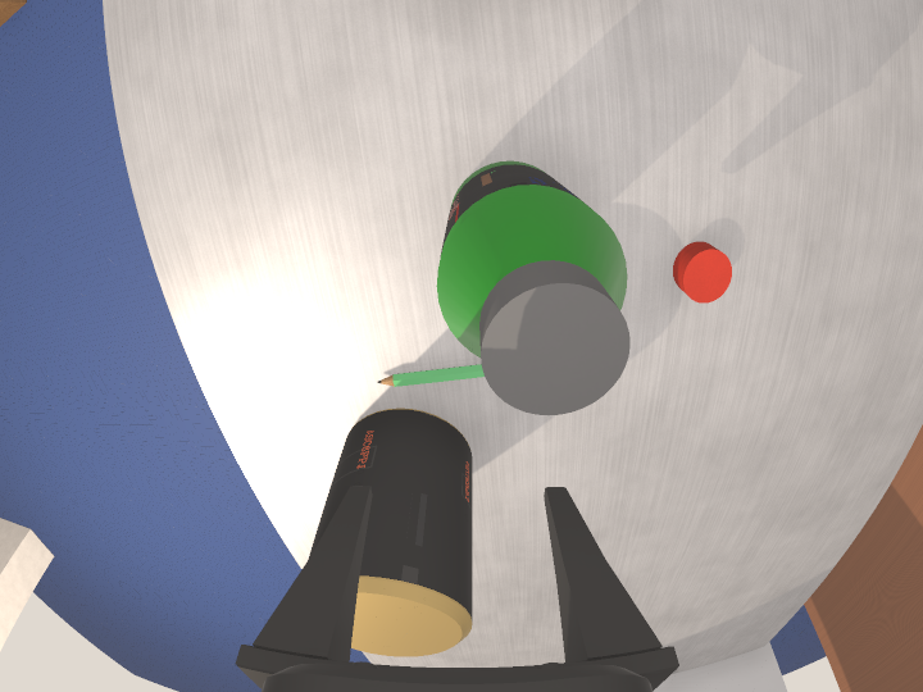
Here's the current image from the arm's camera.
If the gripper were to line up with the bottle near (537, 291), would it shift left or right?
Right.
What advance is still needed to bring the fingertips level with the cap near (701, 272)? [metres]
Approx. 0.077 metres.
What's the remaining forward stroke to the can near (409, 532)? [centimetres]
Approx. 1.2 centimetres.
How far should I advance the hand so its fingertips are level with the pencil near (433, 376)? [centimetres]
Approx. 8.7 centimetres.
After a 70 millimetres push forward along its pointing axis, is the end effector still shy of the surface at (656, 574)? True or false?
True.
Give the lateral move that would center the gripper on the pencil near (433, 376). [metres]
Left: 0.012 metres.
